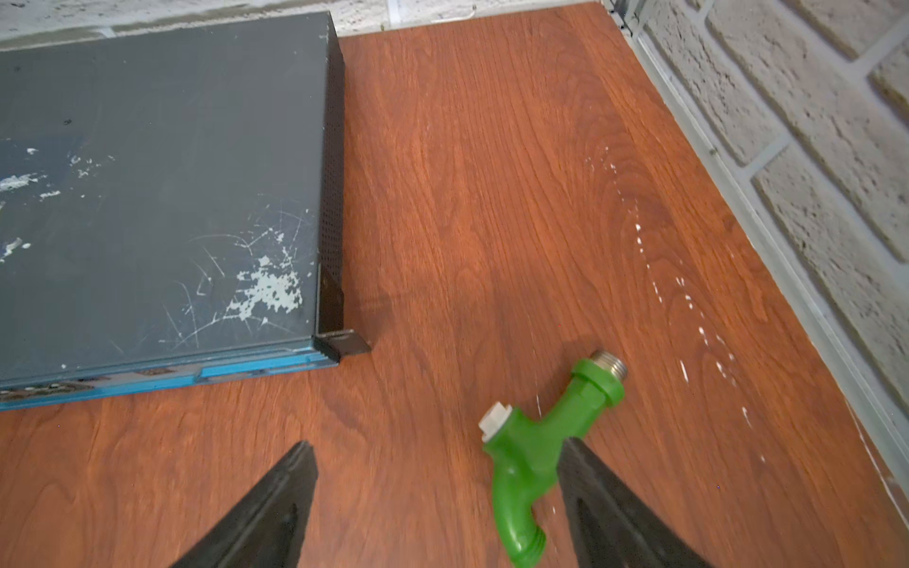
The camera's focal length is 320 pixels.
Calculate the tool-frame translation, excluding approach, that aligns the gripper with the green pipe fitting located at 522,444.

Shift 4.0 cm to the right and 5.5 cm down.

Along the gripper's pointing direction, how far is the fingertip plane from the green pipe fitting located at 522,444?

Around 4.9 cm to go.

